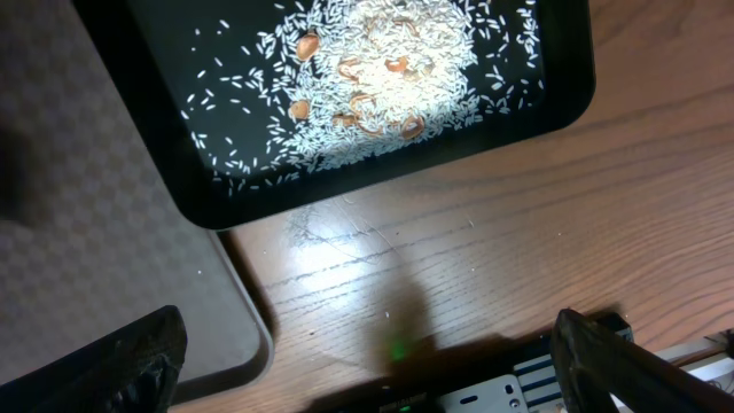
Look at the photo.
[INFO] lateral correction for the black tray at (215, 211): Left.
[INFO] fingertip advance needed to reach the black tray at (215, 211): 168 mm.
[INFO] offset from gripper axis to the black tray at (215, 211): 108 mm left; 44 mm down.
